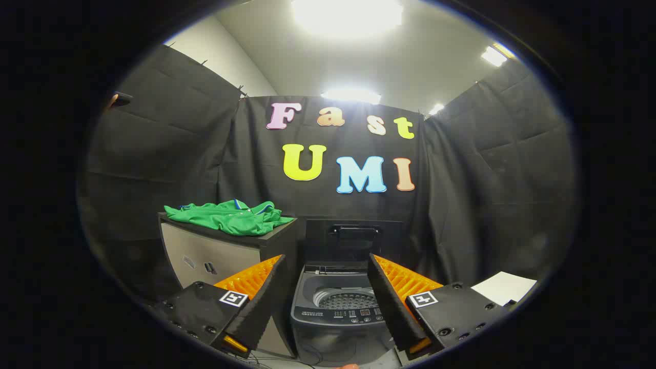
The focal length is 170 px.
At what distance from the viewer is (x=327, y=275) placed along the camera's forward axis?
52.6 cm

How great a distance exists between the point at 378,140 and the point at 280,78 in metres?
2.106

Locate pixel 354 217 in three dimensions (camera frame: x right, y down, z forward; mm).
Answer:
(156, 210, 1167)

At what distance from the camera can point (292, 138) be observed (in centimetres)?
125.2

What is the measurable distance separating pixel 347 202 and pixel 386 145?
634mm

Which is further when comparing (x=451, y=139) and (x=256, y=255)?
(x=451, y=139)

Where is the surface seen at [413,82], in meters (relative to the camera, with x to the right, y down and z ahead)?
(1.306, -2.010, 1.876)

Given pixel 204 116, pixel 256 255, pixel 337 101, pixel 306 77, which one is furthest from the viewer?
pixel 306 77

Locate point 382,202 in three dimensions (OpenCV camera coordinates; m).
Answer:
(0.373, 0.094, 1.206)

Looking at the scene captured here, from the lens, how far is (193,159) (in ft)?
2.689

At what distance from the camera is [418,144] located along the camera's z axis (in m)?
1.346

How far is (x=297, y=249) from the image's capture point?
0.578 meters

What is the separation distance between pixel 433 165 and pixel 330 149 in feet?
2.829

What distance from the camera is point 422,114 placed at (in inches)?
56.75

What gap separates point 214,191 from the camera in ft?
3.265

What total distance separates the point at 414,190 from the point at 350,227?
92.6 cm

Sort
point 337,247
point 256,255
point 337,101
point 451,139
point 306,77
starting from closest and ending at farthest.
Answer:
point 256,255 < point 337,247 < point 451,139 < point 337,101 < point 306,77

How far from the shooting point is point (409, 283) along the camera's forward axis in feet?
0.289

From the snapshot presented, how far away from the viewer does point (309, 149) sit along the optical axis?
4.128 ft

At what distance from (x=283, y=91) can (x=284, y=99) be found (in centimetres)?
155.6

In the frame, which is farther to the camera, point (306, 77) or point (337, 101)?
point (306, 77)

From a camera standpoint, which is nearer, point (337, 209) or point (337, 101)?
point (337, 209)

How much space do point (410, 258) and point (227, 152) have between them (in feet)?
5.710
